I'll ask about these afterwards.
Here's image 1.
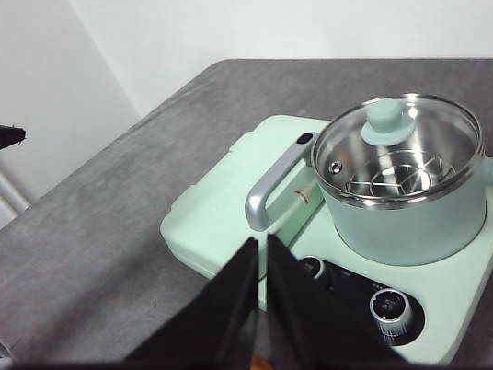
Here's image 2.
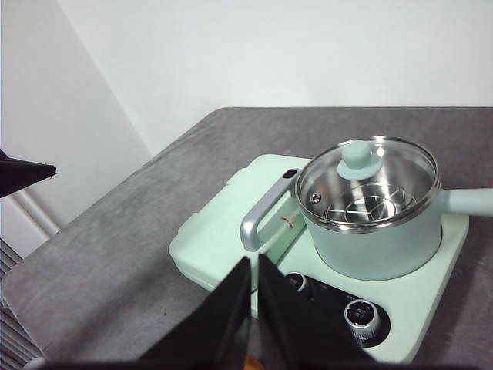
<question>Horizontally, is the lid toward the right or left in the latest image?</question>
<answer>Right</answer>
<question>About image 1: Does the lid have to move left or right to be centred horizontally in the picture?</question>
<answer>Left</answer>
